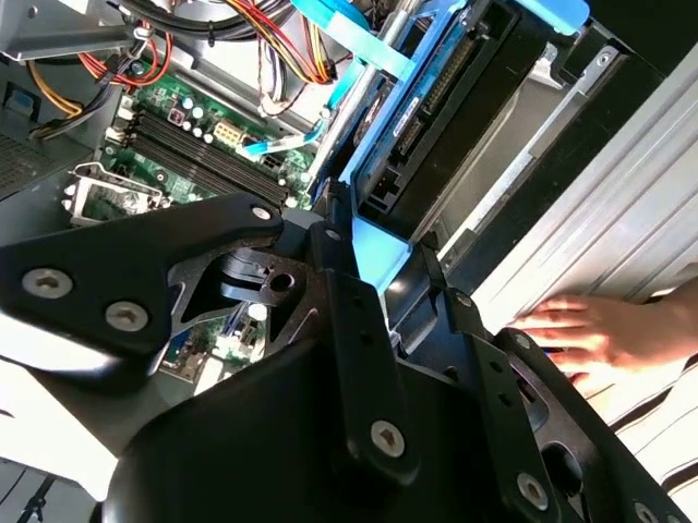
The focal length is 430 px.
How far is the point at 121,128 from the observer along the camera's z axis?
32.8 cm

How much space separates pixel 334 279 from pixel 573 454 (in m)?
0.064

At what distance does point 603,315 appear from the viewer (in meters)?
0.412

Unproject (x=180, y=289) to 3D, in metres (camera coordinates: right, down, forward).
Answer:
(-0.034, 0.006, 0.089)

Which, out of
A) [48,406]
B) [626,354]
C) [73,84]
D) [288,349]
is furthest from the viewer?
[626,354]

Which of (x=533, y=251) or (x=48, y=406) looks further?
(x=533, y=251)

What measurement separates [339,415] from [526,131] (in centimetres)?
18.1

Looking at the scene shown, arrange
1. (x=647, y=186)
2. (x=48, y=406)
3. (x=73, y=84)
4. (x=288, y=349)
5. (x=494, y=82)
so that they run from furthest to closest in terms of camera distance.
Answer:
(x=647, y=186), (x=73, y=84), (x=494, y=82), (x=288, y=349), (x=48, y=406)

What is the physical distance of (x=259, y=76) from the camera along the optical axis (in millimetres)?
331

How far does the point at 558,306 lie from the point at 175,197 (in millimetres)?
374

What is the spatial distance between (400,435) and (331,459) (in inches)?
0.44

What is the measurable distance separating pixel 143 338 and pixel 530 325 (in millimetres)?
430

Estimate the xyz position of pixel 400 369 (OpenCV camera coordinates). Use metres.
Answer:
(0.011, 0.023, 0.088)

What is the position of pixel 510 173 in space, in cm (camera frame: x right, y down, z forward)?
(7.6, -4.0, 20.1)

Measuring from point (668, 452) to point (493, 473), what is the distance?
1.998 ft

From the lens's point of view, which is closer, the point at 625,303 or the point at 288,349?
the point at 288,349

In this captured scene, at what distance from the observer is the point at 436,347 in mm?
112

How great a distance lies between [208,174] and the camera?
0.354 meters

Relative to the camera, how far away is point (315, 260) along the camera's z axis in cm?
10.3

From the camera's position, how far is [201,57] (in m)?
0.327

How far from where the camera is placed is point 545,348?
16.70 inches

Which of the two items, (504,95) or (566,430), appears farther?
(504,95)

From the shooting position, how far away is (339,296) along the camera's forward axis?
9.0 centimetres
